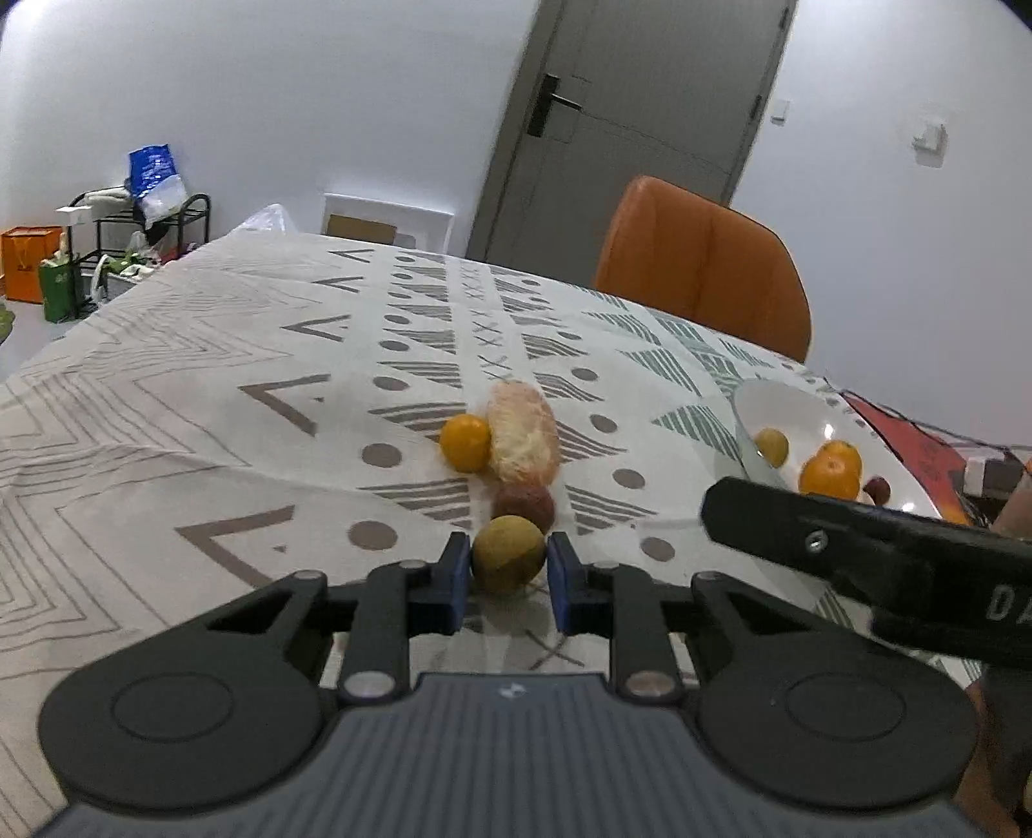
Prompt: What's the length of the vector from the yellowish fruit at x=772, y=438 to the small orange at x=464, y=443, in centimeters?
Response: Taking depth into account, the yellowish fruit at x=772, y=438 and the small orange at x=464, y=443 are 20.2 centimeters apart.

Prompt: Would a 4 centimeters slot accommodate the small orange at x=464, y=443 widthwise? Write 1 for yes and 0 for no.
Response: 1

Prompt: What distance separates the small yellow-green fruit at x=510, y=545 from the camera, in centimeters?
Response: The range from the camera to the small yellow-green fruit at x=510, y=545 is 14.3 centimeters.

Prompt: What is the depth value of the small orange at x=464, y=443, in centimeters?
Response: The small orange at x=464, y=443 lies at roughly 20.4 centimeters from the camera.

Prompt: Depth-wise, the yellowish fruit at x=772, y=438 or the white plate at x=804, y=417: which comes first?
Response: Between the yellowish fruit at x=772, y=438 and the white plate at x=804, y=417, the lens is nearest to the yellowish fruit.

